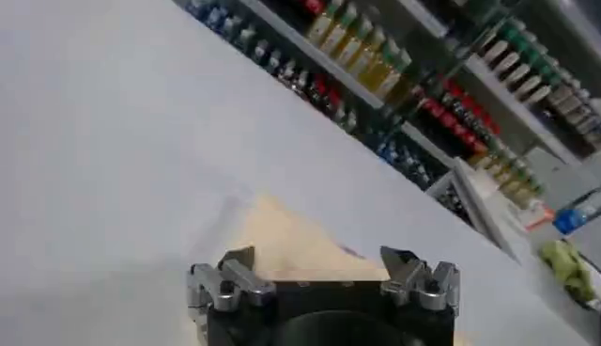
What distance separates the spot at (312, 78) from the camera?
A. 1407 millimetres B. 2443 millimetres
A. 1407 millimetres
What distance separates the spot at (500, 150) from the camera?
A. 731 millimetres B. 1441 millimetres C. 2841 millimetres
B. 1441 millimetres
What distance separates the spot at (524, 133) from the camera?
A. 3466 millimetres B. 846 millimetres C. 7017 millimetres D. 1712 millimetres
D. 1712 millimetres
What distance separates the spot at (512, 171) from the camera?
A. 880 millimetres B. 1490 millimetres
B. 1490 millimetres
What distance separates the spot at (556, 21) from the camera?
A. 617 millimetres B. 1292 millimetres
B. 1292 millimetres
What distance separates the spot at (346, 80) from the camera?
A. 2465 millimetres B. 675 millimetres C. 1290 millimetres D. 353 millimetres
C. 1290 millimetres
